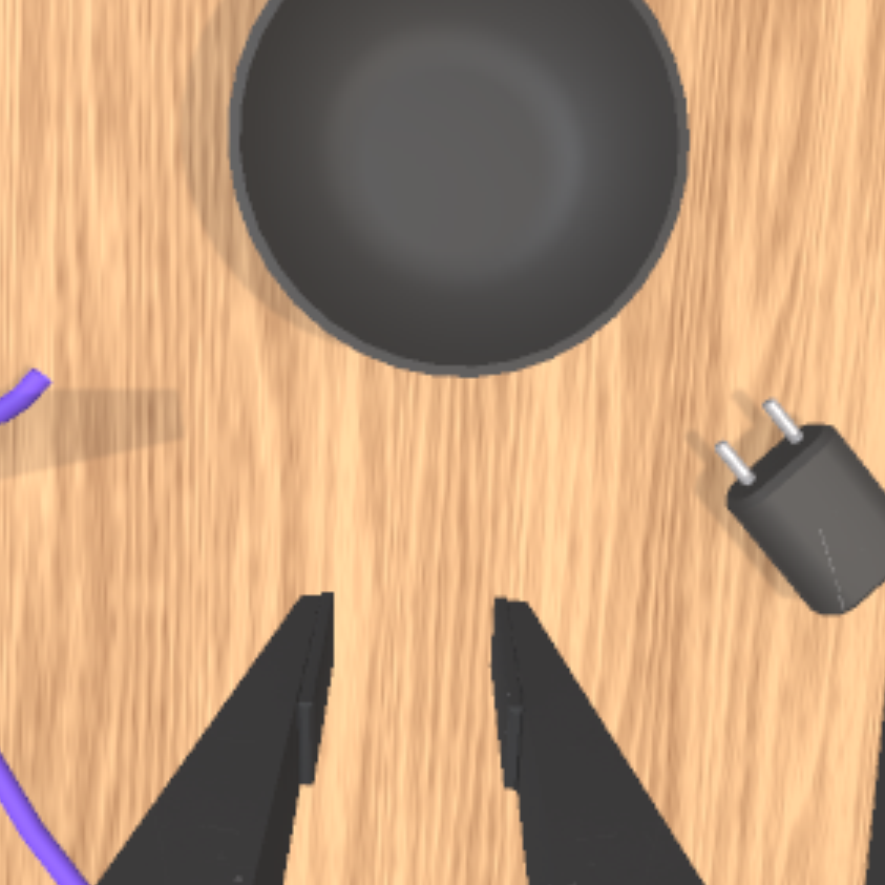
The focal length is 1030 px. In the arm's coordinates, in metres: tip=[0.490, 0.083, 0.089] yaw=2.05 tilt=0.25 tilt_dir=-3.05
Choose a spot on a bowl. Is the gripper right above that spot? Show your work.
Bowl: pixel (458, 137)
Where the gripper would land: (372, 498)
Gap right in the image ≈ 0.022 m
Gap up in the image ≈ 0.105 m
Image right, in the arm's axes = (cos(yaw), sin(yaw)) = (cos(2.05), sin(2.05)) = (-0.461, 0.887)
Image up, in the arm's axes = (-sin(yaw), cos(yaw)) = (-0.887, -0.461)
Move = gap right · image right + gap up · image up = 0.022 · (-0.461, 0.887) + 0.105 · (-0.887, -0.461) = (-0.103, -0.029) m
Goal = tip + move = (0.490, 0.083) + (-0.103, -0.029) = (0.387, 0.054) m
Distance to move = √((-0.103)² + (-0.029)²) = 0.107 m
Lined up (within 0.02 m)? 0.107 ≥ 0.02, so no
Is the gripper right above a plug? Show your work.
Plug: pixel (820, 514)
Where the gripper would land: (372, 498)
Gap right in the image ≈ 0.128 m
Gap up in the image ≈ 0.000 m
Image right, in the arm's axes = (cos(yaw), sin(yaw)) = (cos(2.05), sin(2.05)) = (-0.461, 0.887)
Image up, in the arm's axes = (-sin(yaw), cos(yaw)) = (-0.887, -0.461)
Move = gap right · image right + gap up · image up = 0.128 · (-0.461, 0.887) + 0.000 · (-0.887, -0.461) = (-0.059, 0.114) m
Goal = tip + move = (0.490, 0.083) + (-0.059, 0.114) = (0.431, 0.197) m
Distance to move = √((-0.059)² + 0.114²) = 0.128 m
Lined up (within 0.02 m)? 0.128 ≥ 0.02, so no
